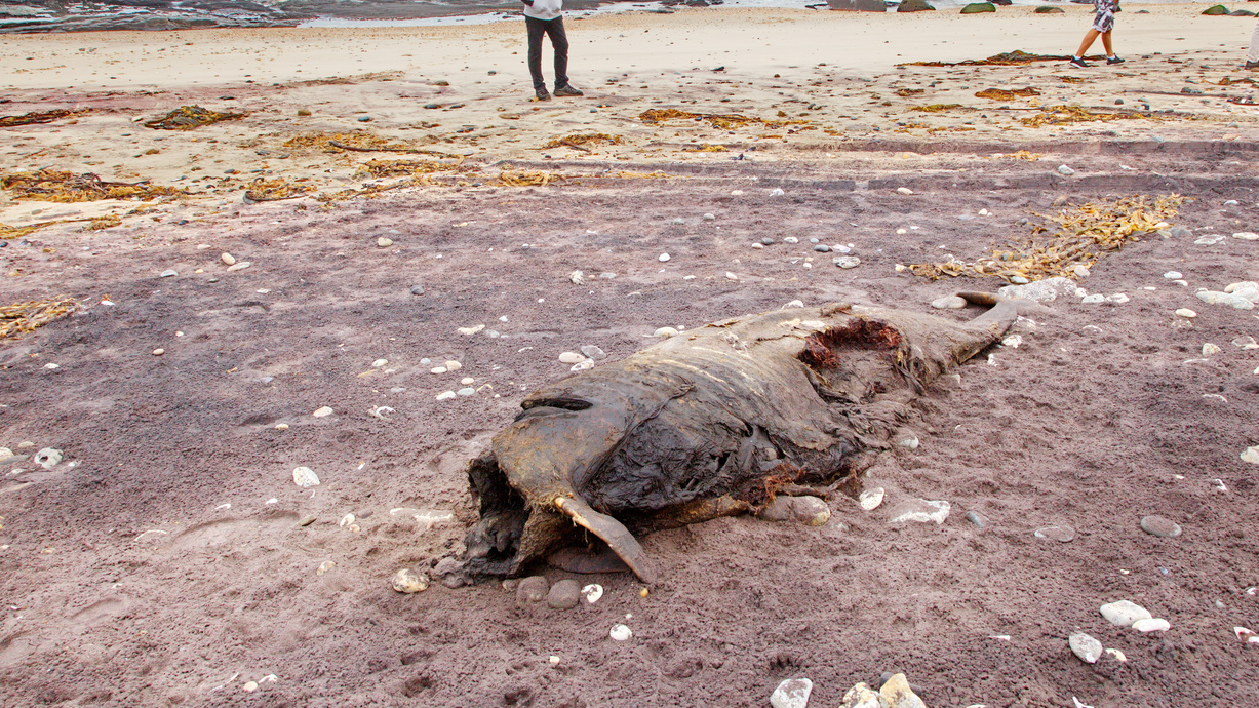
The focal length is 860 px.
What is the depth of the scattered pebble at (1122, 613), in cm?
242.4
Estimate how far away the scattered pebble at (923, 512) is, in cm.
289.6
